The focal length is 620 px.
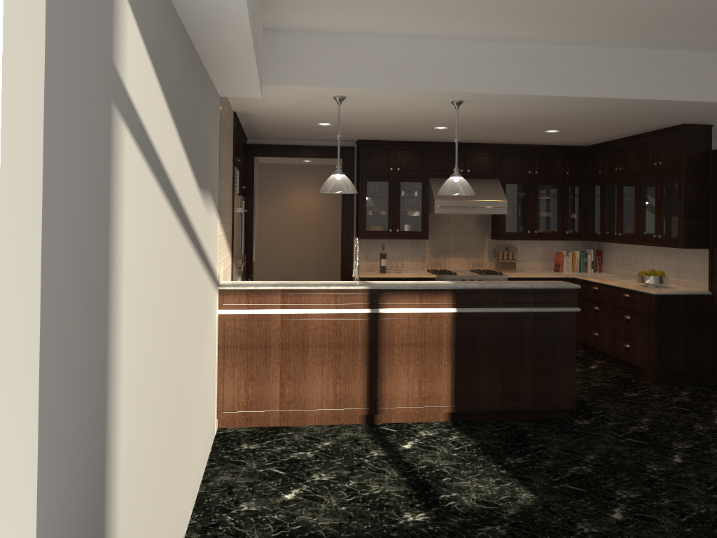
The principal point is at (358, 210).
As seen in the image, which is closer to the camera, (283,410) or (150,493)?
(150,493)

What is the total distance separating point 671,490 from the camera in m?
3.71

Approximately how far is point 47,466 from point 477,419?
419 centimetres

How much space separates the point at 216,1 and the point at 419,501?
2.86m

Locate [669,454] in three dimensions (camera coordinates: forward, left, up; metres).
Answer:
(4.27, -2.15, -1.69)

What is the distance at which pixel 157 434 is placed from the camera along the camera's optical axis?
2.37 metres

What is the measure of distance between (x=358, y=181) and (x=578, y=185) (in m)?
2.92

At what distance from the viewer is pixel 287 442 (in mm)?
4415

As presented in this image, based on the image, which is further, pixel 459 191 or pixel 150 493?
pixel 459 191

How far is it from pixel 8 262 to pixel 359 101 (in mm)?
4559

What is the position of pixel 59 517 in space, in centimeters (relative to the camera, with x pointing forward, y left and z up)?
(131, 63, -65)

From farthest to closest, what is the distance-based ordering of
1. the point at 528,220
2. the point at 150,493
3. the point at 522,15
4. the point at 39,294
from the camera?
the point at 528,220, the point at 522,15, the point at 150,493, the point at 39,294

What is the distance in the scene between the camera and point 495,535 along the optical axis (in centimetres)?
315

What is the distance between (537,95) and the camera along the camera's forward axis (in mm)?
4883

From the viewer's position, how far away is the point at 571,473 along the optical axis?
394cm

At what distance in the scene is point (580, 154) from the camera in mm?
8167

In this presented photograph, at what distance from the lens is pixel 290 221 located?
11500mm

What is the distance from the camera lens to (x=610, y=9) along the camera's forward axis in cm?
406

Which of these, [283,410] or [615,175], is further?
[615,175]

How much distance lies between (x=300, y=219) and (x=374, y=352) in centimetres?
691

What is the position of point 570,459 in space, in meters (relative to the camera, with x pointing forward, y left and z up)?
(4.17, -1.43, -1.68)

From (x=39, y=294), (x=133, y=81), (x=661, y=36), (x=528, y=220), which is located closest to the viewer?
(x=39, y=294)

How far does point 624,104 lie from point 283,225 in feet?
24.1
